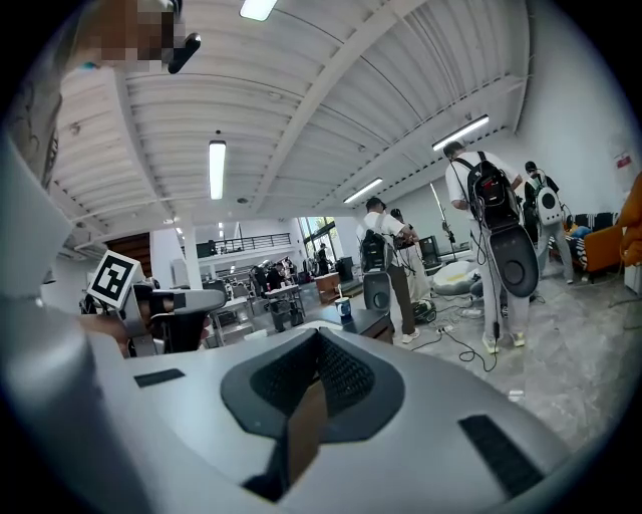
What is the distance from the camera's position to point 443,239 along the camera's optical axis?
3.554m

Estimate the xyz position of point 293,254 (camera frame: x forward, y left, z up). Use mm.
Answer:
(4859, 980, 11)

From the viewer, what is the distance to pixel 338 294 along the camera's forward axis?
4.111 metres

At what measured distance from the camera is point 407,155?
2.702m

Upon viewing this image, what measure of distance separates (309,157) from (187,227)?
2833mm

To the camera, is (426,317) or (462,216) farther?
(462,216)

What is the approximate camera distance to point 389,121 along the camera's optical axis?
1.761 m

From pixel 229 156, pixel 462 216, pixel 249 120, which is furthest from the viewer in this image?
pixel 462 216

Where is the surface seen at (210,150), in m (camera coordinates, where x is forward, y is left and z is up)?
(1.220, 1.235, 1.141)

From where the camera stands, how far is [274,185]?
9.407 feet

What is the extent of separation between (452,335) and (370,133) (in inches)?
116.40

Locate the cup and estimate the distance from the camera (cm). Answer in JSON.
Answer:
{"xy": [345, 309], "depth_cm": 76.0}

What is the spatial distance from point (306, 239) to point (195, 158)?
12.370 feet

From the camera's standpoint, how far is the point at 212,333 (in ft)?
7.600

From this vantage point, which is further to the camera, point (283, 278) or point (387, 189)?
point (387, 189)

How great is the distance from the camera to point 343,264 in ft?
17.248

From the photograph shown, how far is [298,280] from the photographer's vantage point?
473.4 centimetres

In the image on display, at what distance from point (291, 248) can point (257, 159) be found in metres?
3.085
